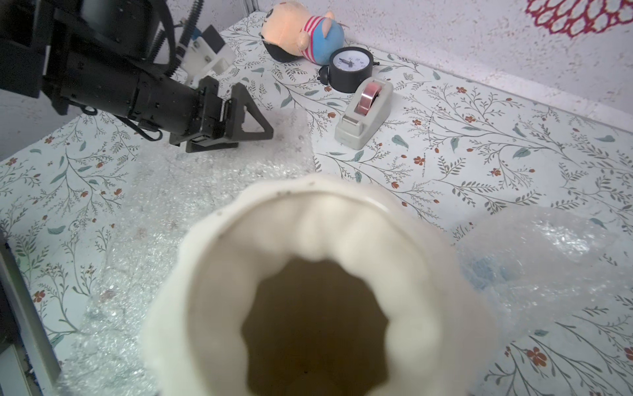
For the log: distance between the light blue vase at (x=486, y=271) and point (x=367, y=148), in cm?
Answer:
22.1 cm.
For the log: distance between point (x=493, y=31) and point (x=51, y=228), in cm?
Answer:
80.3 cm.
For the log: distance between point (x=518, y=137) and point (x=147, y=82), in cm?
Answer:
52.0 cm.
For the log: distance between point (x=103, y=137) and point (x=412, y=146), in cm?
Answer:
57.6 cm.
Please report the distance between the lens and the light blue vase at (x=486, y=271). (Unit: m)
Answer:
0.263 m.
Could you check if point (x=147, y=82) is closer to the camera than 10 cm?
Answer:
No.
